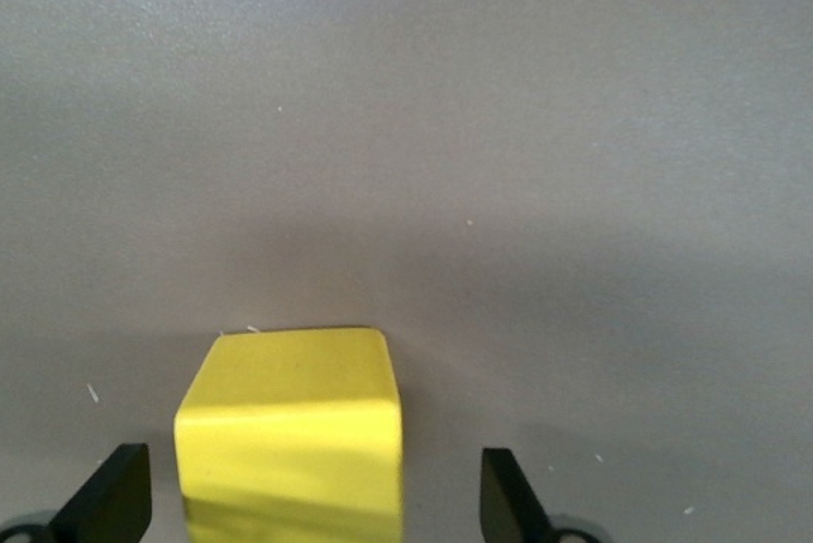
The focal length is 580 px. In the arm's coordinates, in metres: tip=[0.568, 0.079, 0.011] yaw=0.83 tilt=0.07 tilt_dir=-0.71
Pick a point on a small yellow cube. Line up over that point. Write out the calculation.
Small yellow cube: at (293, 477)
Going straight down, the gripper lands at: (321, 463)
Gap right in the image ≈ -0.004 m
Gap up in the image ≈ 0.015 m, after correcting for the viewing angle (in raw pixels, the point is below the landing spot)
Image right, in the arm's axes = (cos(yaw), sin(yaw)) = (cos(0.83), sin(0.83)) = (0.675, 0.738)
Image up, in the arm's axes = (-sin(yaw), cos(yaw)) = (-0.738, 0.675)
Move = gap right × image right + gap up × image up = -0.004 × (0.675, 0.738) + 0.015 × (-0.738, 0.675) = (-0.014, 0.007) m
New position = tip + move = (0.568, 0.079) + (-0.014, 0.007) = (0.554, 0.086) m
Distance to move = √((-0.014)² + 0.007²) = 0.016 m
Lined up already (within 0.02 m)? 0.016 < 0.02, so yes
